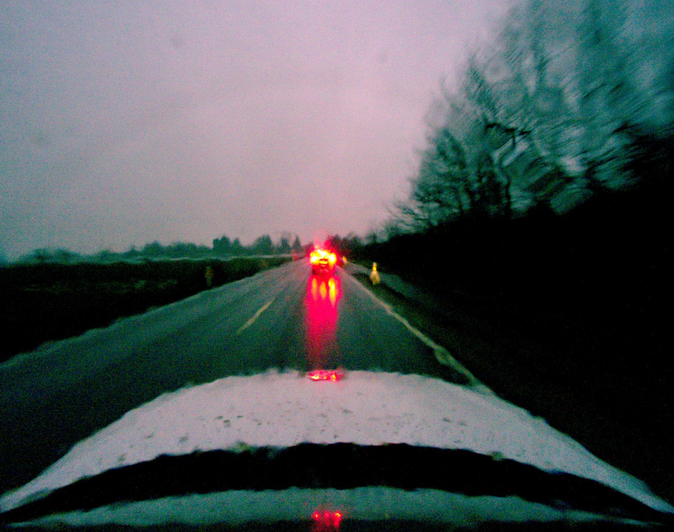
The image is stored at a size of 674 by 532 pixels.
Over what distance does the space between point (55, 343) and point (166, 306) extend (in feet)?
12.2

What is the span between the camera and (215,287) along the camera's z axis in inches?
634

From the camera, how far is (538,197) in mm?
12913

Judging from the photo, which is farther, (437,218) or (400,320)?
(437,218)

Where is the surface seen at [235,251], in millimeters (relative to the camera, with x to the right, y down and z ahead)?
(-10967, -1563, 33825)

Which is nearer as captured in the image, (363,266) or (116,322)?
(116,322)

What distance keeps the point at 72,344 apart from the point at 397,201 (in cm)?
2949

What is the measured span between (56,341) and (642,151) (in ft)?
49.8

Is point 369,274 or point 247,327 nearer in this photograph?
point 247,327

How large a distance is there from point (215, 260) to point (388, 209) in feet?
56.0

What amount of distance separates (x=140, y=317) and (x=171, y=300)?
12.3 feet

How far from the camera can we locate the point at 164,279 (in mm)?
33694

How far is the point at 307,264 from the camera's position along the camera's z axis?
22.6m

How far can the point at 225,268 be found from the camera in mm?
28496

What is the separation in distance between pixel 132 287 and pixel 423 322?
90.4ft

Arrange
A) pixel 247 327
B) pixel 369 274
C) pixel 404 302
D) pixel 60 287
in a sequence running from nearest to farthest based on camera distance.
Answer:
1. pixel 247 327
2. pixel 404 302
3. pixel 369 274
4. pixel 60 287

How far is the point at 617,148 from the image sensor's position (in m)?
9.36

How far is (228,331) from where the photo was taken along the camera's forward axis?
6.46 metres

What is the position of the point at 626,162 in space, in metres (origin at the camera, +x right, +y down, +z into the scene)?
(8.07, -2.88, 9.24)

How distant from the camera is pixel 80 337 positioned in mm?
6372

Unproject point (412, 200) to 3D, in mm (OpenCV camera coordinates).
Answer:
(5509, -4709, 23271)

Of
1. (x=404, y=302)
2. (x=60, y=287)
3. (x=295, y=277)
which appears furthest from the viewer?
(x=60, y=287)

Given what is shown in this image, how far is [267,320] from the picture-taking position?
7.56 meters
